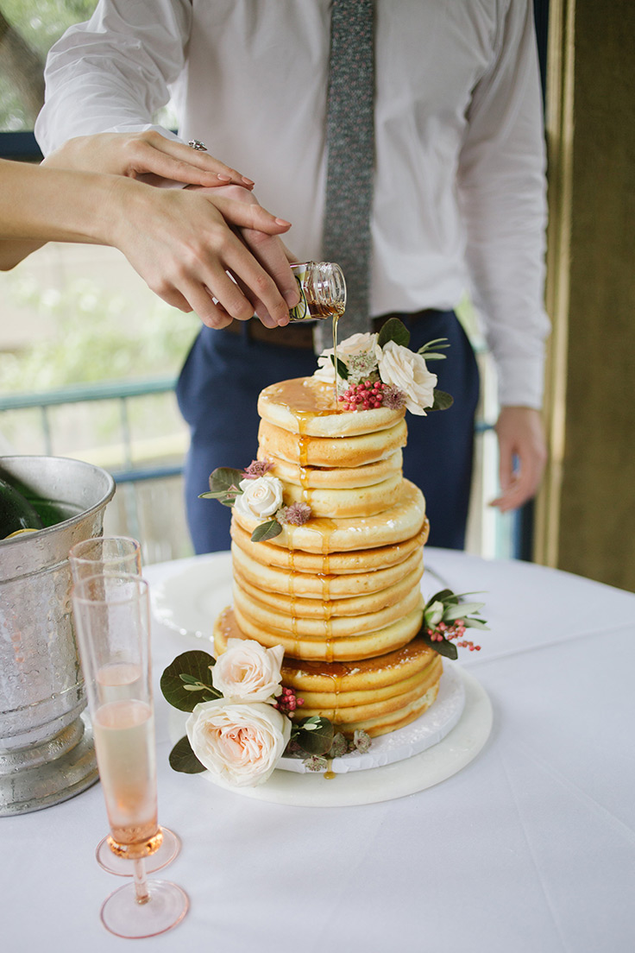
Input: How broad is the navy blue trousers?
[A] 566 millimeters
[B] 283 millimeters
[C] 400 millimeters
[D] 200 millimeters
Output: C
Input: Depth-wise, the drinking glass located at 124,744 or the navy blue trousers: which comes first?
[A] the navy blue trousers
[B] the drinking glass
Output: B
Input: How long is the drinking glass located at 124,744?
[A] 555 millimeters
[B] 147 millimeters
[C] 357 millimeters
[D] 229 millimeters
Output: D
